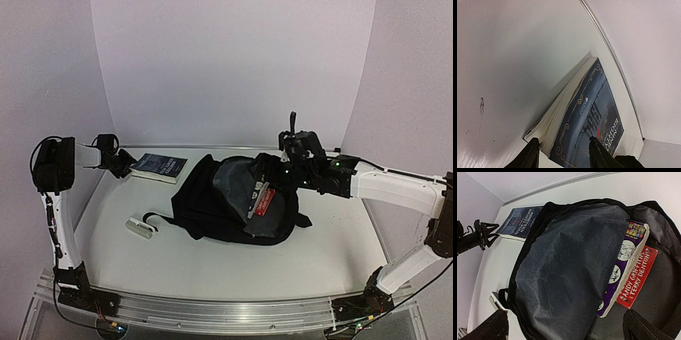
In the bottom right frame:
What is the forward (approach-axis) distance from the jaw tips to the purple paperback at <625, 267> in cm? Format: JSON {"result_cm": 14.1}
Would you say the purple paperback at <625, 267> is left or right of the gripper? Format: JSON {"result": "right"}
